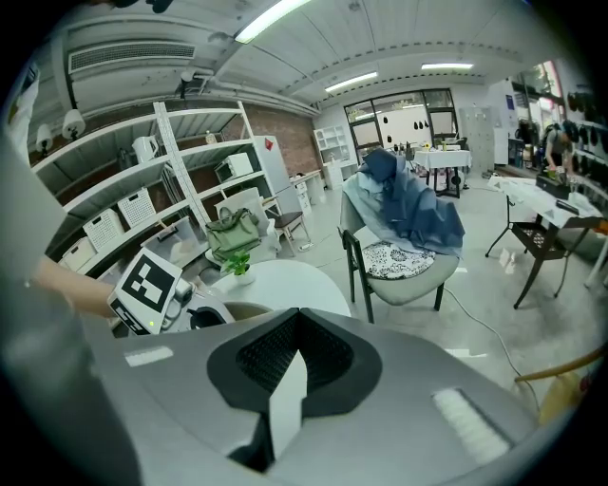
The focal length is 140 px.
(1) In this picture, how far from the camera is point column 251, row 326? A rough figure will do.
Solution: The depth is 7 cm.
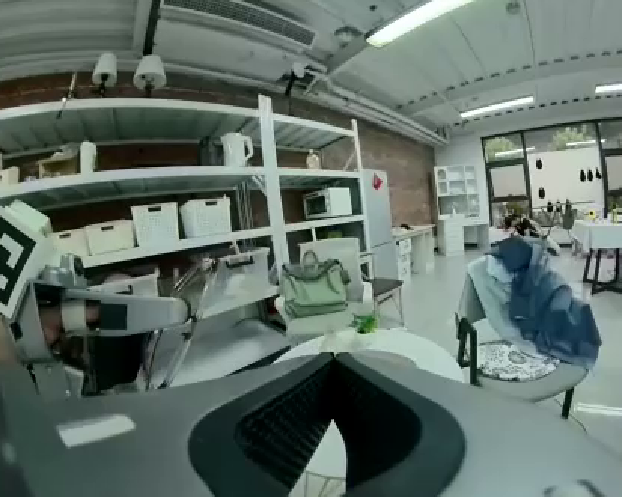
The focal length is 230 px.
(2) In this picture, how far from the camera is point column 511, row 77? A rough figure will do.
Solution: The depth is 196 cm.
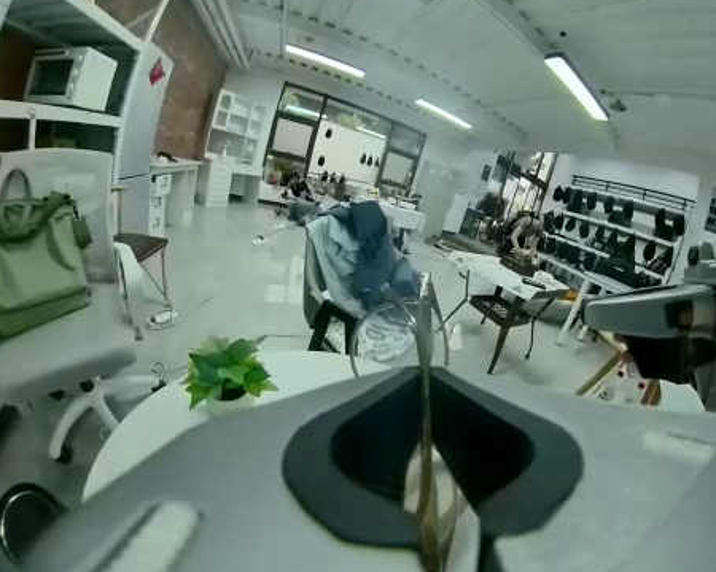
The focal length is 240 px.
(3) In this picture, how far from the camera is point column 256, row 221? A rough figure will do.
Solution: The depth is 341 cm.
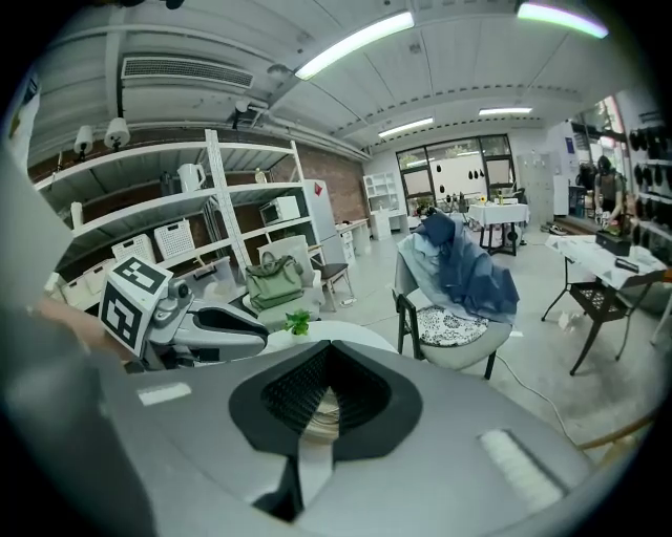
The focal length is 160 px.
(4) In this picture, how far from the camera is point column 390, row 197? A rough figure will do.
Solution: The depth is 425 cm.
